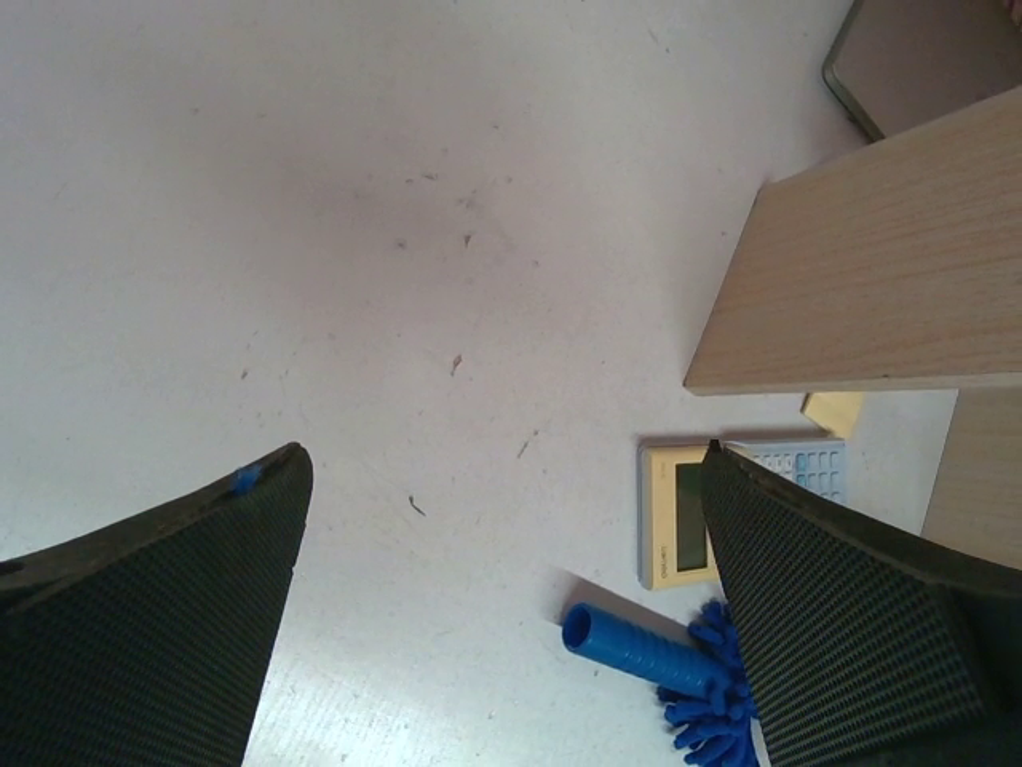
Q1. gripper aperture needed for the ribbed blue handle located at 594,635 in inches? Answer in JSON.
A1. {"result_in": 0.8}

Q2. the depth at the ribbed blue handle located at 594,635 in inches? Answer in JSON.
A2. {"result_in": 12.0}

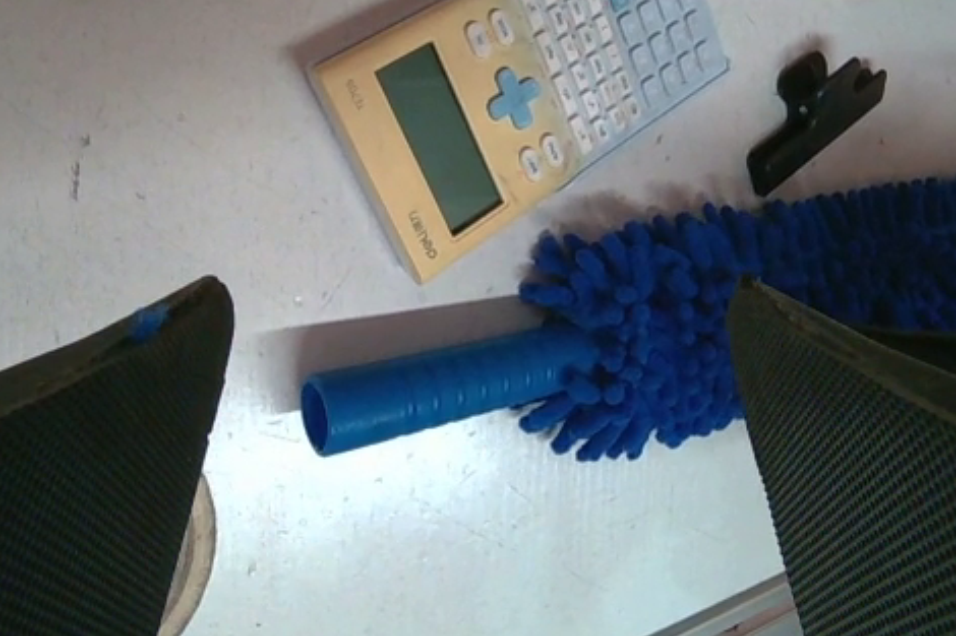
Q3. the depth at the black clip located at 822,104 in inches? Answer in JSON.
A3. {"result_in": 14.1}

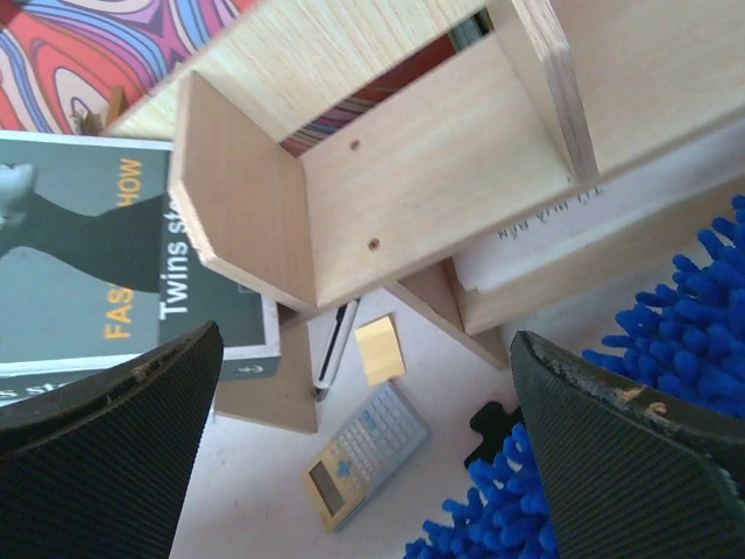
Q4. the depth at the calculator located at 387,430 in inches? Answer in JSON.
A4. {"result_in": 20.0}

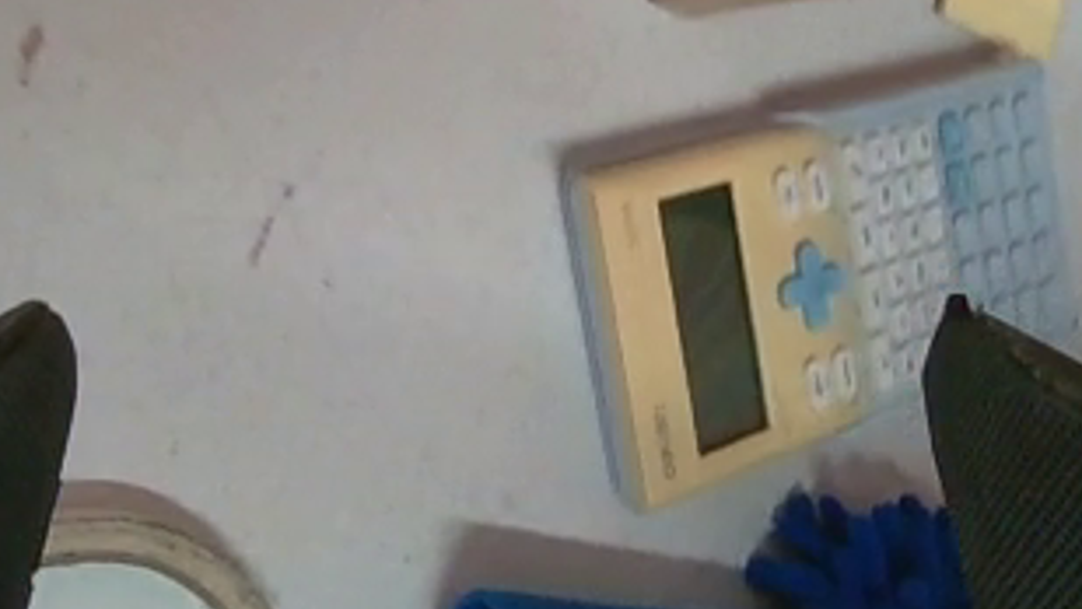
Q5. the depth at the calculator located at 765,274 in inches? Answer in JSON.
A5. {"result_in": 12.7}

